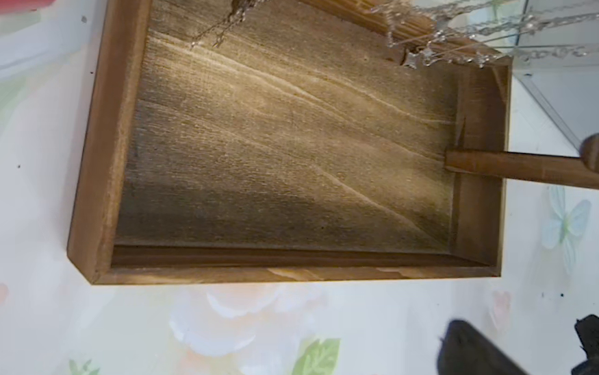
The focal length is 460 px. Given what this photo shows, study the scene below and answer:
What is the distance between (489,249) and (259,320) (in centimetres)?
18.8

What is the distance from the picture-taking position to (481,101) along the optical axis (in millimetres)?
380

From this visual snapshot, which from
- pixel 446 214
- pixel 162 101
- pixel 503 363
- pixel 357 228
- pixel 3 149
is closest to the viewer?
pixel 503 363

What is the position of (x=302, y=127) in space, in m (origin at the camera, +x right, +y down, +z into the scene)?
(0.000, -0.035, 0.281)

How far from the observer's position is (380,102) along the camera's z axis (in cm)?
32.7

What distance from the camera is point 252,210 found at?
0.864 ft

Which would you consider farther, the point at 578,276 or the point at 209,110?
the point at 578,276

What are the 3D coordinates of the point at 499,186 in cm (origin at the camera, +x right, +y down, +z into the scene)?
(14.2, -0.6, 37.4)

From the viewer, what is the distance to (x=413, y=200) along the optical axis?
36.1 centimetres

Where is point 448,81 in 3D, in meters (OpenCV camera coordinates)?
(0.114, -0.081, 0.379)

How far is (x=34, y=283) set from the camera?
0.630 feet

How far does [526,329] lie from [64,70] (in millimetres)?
469

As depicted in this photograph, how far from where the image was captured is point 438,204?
15.07 inches

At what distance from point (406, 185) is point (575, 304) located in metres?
0.321

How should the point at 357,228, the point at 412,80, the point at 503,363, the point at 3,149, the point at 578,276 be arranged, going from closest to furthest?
the point at 503,363 < the point at 3,149 < the point at 357,228 < the point at 412,80 < the point at 578,276

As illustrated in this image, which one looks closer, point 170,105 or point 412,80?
point 170,105

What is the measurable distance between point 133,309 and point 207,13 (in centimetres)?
14.3

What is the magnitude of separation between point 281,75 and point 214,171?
6.7 centimetres

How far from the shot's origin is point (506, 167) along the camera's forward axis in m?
0.352

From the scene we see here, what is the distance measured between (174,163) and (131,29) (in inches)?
2.89

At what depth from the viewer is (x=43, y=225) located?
0.191m

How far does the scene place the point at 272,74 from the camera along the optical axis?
261 mm
